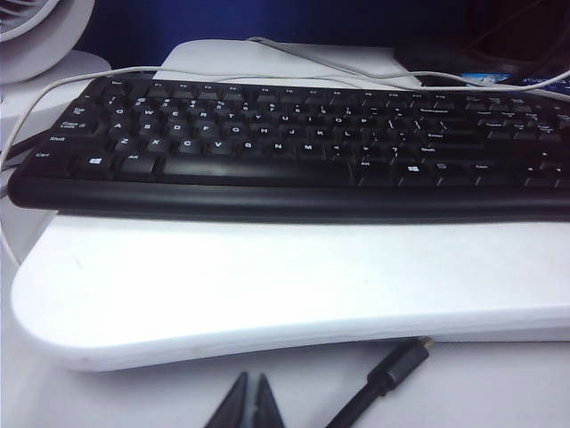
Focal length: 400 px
The camera's distance to the spot at pixel <121, 171> comes out to 22.1 centimeters.
Along the camera's viewing axis, the spot at pixel <395, 316> is 17.8 centimeters out.
The camera is separated from the spot at pixel <182, 233> by 21.2 centimeters.
Along the camera's viewing axis, the spot at pixel <297, 80> is 40.6 centimeters out.
Comparing the spot at pixel <284, 366> and the spot at pixel <421, 108>, the more distant object is the spot at pixel <421, 108>.
Going straight from the spot at pixel <395, 316> to the spot at pixel <297, 80> covers 29.3 centimeters.
